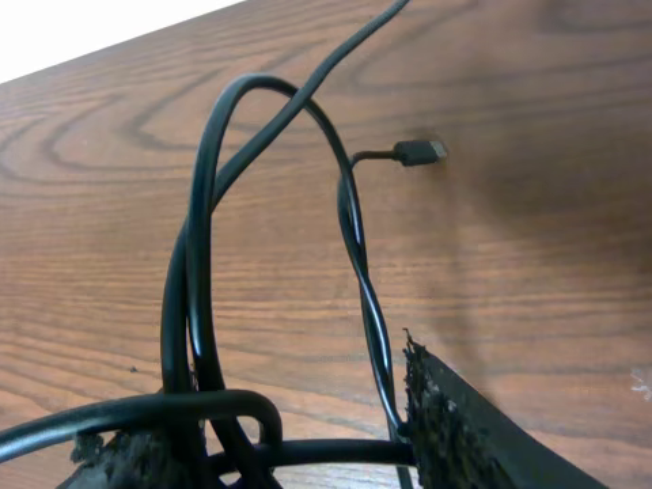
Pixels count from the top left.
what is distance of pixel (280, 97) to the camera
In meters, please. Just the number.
0.334
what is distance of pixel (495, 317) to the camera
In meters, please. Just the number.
0.249
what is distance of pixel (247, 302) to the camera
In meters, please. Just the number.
0.302
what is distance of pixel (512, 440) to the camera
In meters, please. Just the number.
0.064
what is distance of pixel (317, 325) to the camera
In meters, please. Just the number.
0.282
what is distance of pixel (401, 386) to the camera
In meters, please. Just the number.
0.256
